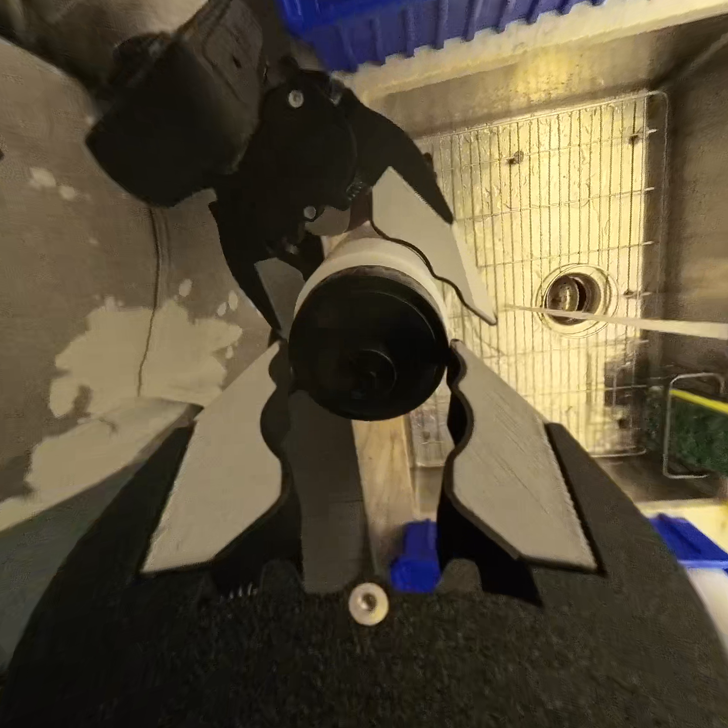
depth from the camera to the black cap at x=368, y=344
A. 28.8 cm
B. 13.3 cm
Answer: B
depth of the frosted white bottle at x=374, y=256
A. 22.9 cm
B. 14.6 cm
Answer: B
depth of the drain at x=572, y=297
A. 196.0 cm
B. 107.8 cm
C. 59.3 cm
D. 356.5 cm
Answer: C
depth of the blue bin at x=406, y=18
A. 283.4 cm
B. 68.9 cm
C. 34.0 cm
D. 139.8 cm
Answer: C
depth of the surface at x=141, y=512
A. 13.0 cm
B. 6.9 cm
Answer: B
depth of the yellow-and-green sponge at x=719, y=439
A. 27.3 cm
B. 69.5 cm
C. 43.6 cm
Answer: C
